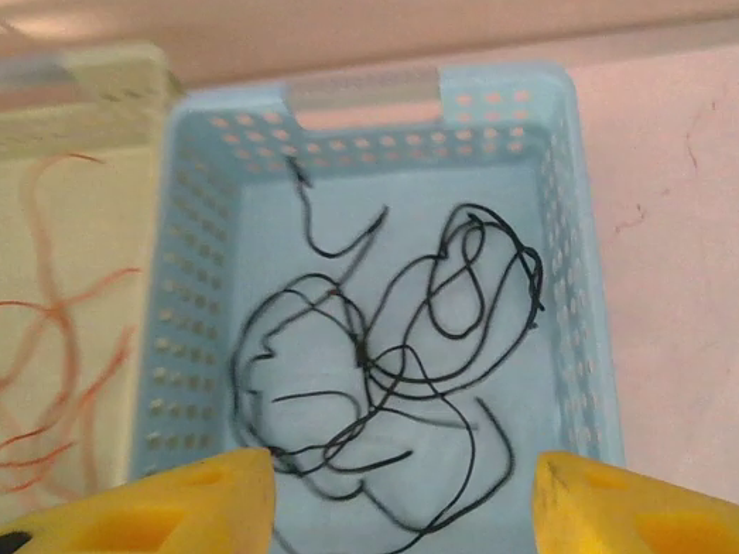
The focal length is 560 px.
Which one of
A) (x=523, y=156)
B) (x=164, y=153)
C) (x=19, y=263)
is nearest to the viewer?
(x=164, y=153)

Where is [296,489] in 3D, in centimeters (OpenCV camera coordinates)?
(-4.0, 11.6, 30.5)

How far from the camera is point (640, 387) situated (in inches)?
11.56

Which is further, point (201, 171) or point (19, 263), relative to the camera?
point (19, 263)

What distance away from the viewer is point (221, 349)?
326 mm

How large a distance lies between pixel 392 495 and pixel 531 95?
0.219 meters

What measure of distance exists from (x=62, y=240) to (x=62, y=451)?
0.443 ft

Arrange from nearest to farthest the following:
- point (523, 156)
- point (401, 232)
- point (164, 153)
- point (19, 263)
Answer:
point (164, 153)
point (523, 156)
point (401, 232)
point (19, 263)

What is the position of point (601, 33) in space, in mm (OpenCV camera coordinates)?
(159, -168, 372)

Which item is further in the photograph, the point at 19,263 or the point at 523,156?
the point at 19,263

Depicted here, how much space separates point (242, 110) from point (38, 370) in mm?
209

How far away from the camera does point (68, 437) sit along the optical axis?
33.5 centimetres

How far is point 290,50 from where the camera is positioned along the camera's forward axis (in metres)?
0.391

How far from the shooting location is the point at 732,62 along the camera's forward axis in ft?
1.111

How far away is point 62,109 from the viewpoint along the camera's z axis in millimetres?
340

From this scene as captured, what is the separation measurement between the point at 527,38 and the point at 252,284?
0.256 meters

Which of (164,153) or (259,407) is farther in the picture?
(259,407)

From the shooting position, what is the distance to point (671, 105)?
1.107ft

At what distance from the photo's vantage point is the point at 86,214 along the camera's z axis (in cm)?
37.7

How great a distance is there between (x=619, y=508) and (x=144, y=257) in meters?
0.251

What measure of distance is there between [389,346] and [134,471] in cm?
14.2

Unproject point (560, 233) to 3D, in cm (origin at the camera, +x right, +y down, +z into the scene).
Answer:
(9.9, -2.2, 28.3)

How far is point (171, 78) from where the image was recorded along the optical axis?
315mm
